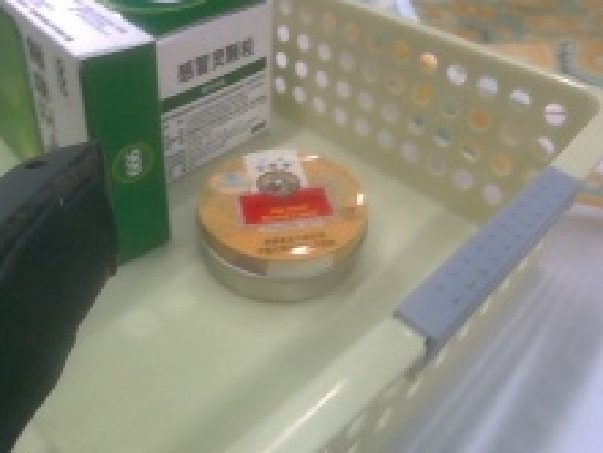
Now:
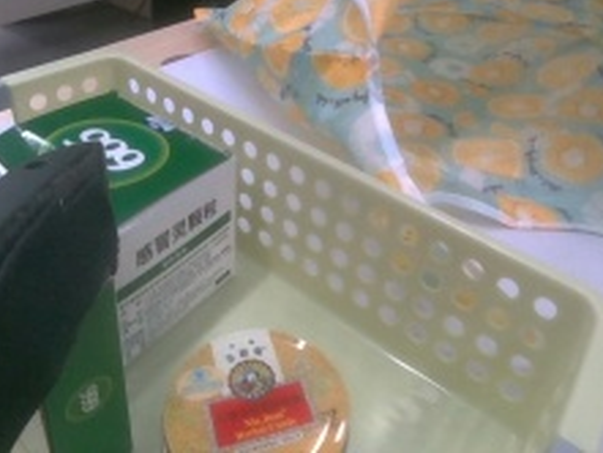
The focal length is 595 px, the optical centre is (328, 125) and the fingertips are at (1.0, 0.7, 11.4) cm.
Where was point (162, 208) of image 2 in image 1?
[203, 30]
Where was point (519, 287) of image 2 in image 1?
[531, 98]
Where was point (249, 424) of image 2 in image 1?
[274, 211]
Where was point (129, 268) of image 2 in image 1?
[172, 81]
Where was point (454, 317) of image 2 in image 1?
[470, 141]
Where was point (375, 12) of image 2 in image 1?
out of view
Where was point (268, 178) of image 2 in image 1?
[302, 32]
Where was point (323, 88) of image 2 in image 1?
out of view
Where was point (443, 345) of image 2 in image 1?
[461, 173]
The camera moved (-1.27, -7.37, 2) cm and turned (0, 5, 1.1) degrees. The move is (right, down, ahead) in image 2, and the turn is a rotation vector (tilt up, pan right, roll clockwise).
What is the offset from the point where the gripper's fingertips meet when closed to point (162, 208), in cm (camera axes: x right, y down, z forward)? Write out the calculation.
Same point in image 1: (203, 30)
Lens distortion: small
With the camera's turn undone = (203, 30) rotated by (0, -5, -1.1) degrees = (146, 31)
Parallax in y = 31 - 208 = -177 px
Pixels from centre = 31 - 125 = -94 px
Depth = (focal length · move down - pixels from centre · move ahead) / parallax = (595 · (-7.37) - (-94) · 2) / (-177) = (-4385.15 - (-188)) / (-177) = -4197.15 / (-177) = 23.7 cm
Right of the camera = (x - centre x) · depth / focal length = (162 - 328) · 23.7 / 595 = -6.6 cm
Down from the camera = (y - centre y) · depth / focal length = (208 - 125) · 23.7 / 595 = 3.3 cm
Offset = (right, down, depth) - fingertips = (-6.6, 3.3, 23.7) - (1.0, 0.7, 11.4) = (-7.6, 2.6, 12.3) cm
If I closed now, would that point be between the fingertips? no
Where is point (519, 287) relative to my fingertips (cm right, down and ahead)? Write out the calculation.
Same point in image 1: (531, 98)
Lens distortion: small
With the camera's turn undone = (531, 98) rotated by (0, -5, -1.1) degrees = (474, 95)
Parallax in y = 95 - 287 = -192 px
Pixels from centre = 95 - 125 = -30 px
Depth = (focal length · move down - pixels from centre · move ahead) / parallax = (595 · (-7.37) - (-30) · 2) / (-192) = (-4385.15 - (-60)) / (-192) = -4325.15 / (-192) = 22.5 cm
Right of the camera = (x - centre x) · depth / focal length = (519 - 328) · 22.5 / 595 = 7.2 cm
Down from the camera = (y - centre y) · depth / focal length = (287 - 125) · 22.5 / 595 = 6.1 cm
Offset = (right, down, depth) - fingertips = (7.2, 6.1, 22.5) - (1.0, 0.7, 11.4) = (6.2, 5.4, 11.1) cm
If I closed now, would that point be between the fingertips? no
